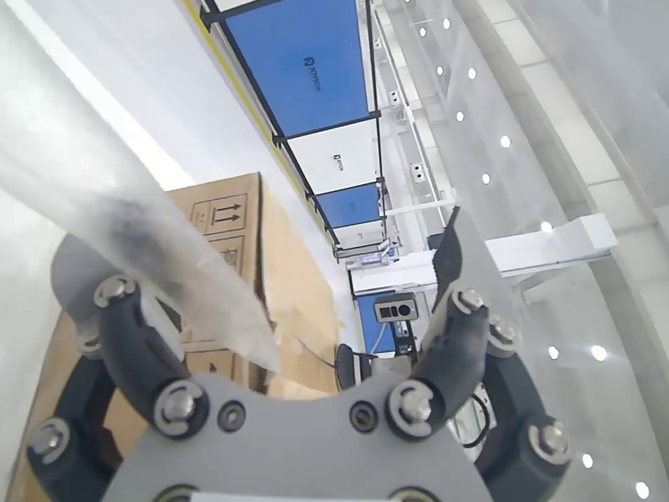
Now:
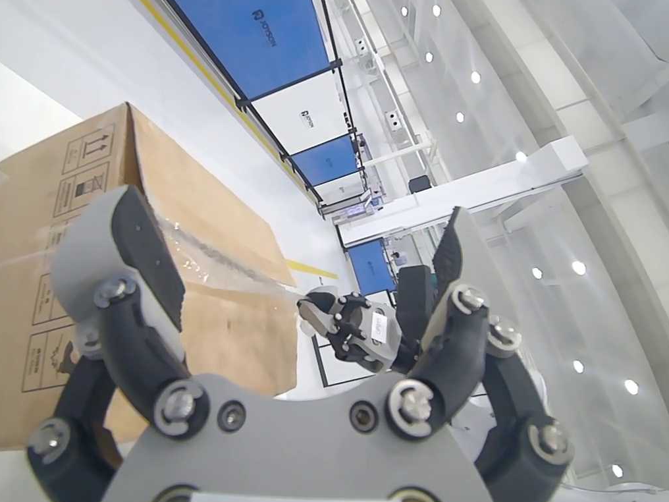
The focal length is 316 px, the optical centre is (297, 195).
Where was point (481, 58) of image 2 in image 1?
[513, 124]
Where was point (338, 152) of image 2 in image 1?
[362, 198]
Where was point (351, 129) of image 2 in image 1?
[379, 178]
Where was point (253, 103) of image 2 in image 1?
[289, 140]
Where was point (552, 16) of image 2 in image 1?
[589, 93]
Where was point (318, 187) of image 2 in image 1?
[337, 230]
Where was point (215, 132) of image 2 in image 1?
[249, 165]
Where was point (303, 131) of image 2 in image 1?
[332, 173]
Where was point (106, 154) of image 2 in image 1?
[239, 226]
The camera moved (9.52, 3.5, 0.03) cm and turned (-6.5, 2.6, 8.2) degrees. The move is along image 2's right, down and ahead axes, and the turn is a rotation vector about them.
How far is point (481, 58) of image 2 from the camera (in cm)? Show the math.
In image 1: (513, 124)
Lens distortion: small
Corrected for the turn = (513, 124) rotated by (6.5, -2.6, -8.2) degrees = (485, 58)
Disparity in x = 485 - 481 = 4 px, too small to triangulate
Depth by eye ~ 564.0 cm
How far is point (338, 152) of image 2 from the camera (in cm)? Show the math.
In image 1: (362, 198)
Lens distortion: small
Corrected for the turn = (362, 198) rotated by (6.5, -2.6, -8.2) degrees = (345, 154)
Disparity in x = 345 - 338 = 7 px, too small to triangulate
Depth by eye ~ 452.0 cm
